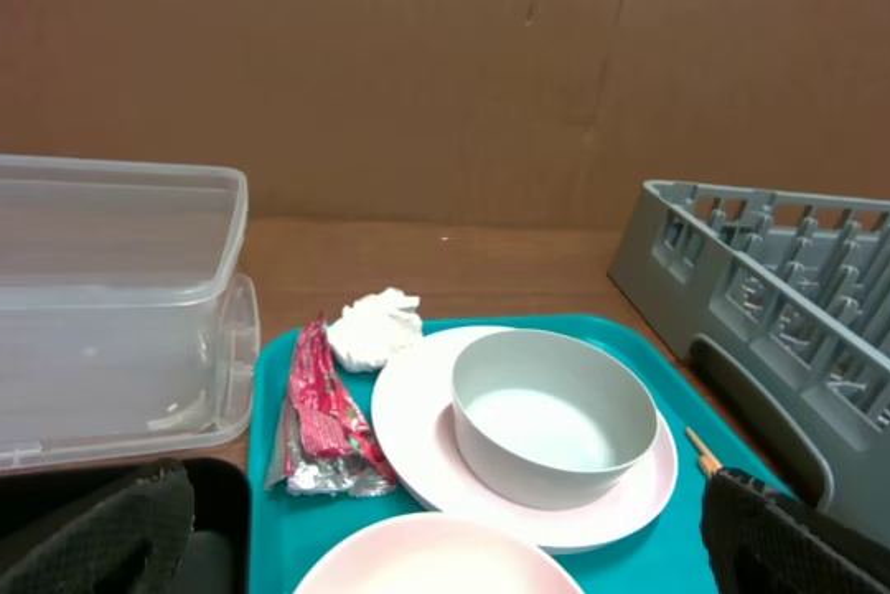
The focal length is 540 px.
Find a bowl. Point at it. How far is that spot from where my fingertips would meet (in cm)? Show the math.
Where the fingertips would meet: at (444, 488), depth ≈ 9.5 cm
Bowl: at (552, 405), depth ≈ 36.3 cm
Forward = object depth − fingertip depth = 36.3 − 9.5 = 26.8 cm
Right of the fingertips ≈ 7.1 cm
Down from the fingertips ≈ 3.8 cm
Distance = √(forward² + right² + down²) = √(26.8² + 7.1² + 3.8²) = 28.0 cm
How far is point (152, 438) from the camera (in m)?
0.296
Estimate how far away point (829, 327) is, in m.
0.323
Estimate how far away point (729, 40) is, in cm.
59.2
